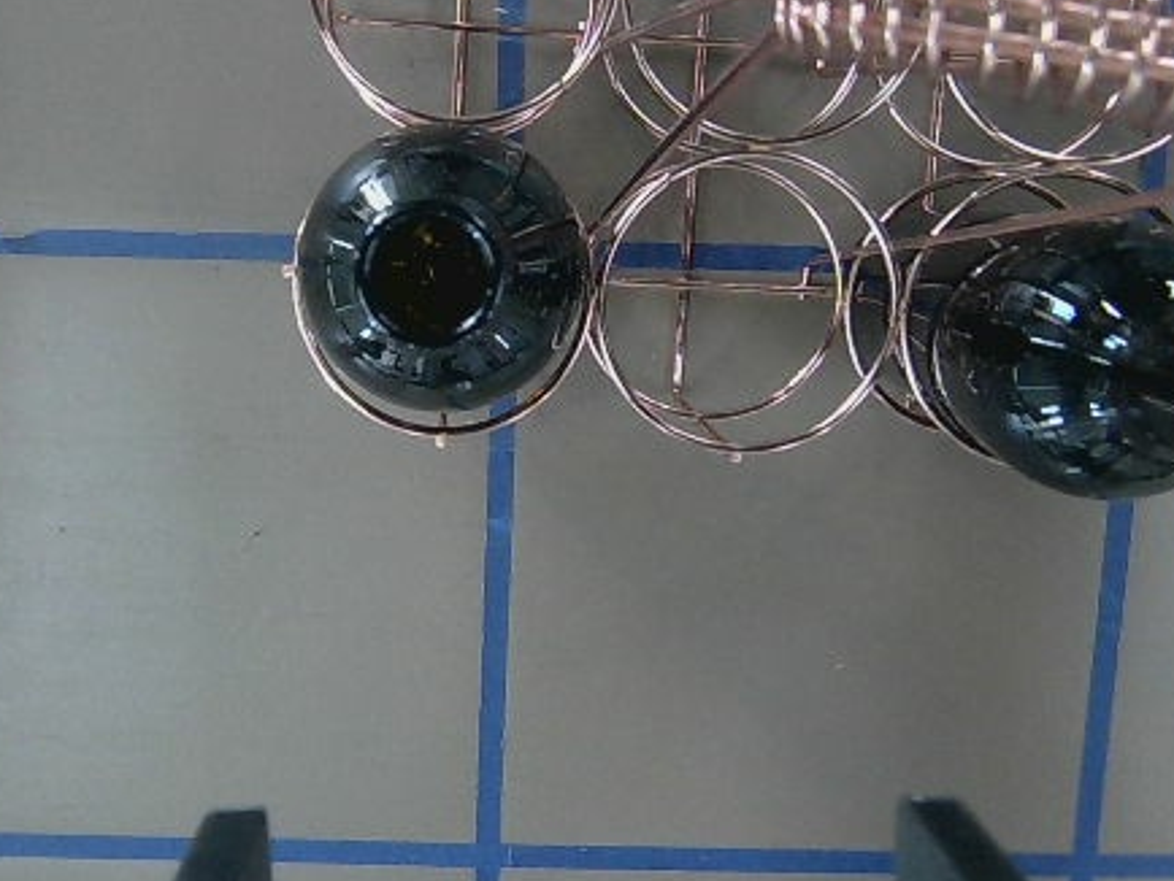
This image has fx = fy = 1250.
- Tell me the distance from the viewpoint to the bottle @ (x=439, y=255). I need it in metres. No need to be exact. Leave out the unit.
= 0.21
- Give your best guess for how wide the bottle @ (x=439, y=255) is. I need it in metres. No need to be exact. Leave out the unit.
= 0.07
